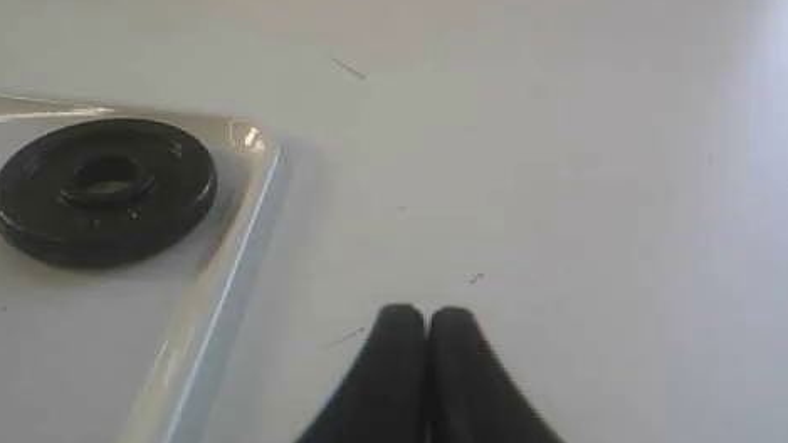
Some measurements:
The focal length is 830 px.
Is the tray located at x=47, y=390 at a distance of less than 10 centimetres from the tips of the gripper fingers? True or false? False
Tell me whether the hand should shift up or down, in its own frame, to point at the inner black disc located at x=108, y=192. Down
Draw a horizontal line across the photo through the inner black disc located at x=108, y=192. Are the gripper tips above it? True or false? False
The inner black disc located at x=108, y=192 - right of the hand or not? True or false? False
